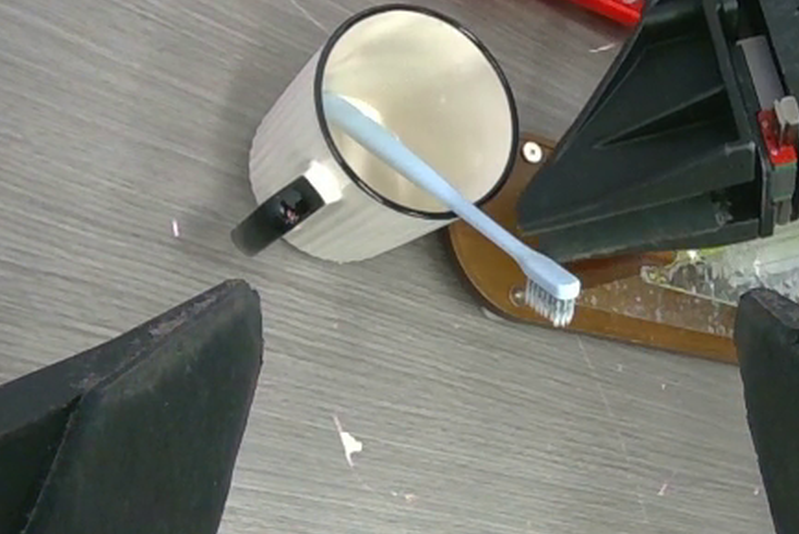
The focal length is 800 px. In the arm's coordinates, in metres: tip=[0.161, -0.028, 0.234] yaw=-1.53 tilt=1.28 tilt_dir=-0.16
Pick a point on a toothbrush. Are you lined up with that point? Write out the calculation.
Toothbrush: at (550, 281)
Where the gripper would land if lowered straight down: (195, 405)
Error right in the image: about 0.074 m
Error up in the image: about 0.031 m
Image right, in the arm's axes = (cos(yaw), sin(yaw)) = (cos(-1.53), sin(-1.53)) = (0.041, -0.999)
Image up, in the arm's axes = (-sin(yaw), cos(yaw)) = (0.999, 0.041)
Move = error right * image right + error up * image up = 0.074 * (0.041, -0.999) + 0.031 * (0.999, 0.041) = (0.034, -0.073) m
New position = tip + move = (0.161, -0.028) + (0.034, -0.073) = (0.195, -0.101) m
Length of the move = sqrt(0.034^2 + (-0.073)^2) = 0.081 m
Lined up (within 0.02 m)? 0.081 >= 0.02, so no
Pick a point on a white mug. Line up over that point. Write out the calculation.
White mug: at (403, 61)
Where the gripper would land if lowered straight down: (195, 405)
Error right in the image: about 0.048 m
Error up in the image: about 0.135 m
Image right, in the arm's axes = (cos(yaw), sin(yaw)) = (cos(-1.53), sin(-1.53)) = (0.041, -0.999)
Image up, in the arm's axes = (-sin(yaw), cos(yaw)) = (0.999, 0.041)
Move = error right * image right + error up * image up = 0.048 * (0.041, -0.999) + 0.135 * (0.999, 0.041) = (0.137, -0.042) m
New position = tip + move = (0.161, -0.028) + (0.137, -0.042) = (0.298, -0.070) m
Length of the move = sqrt(0.137^2 + (-0.042)^2) = 0.143 m
Lined up before the move (within 0.02 m)? 0.143 >= 0.02, so no
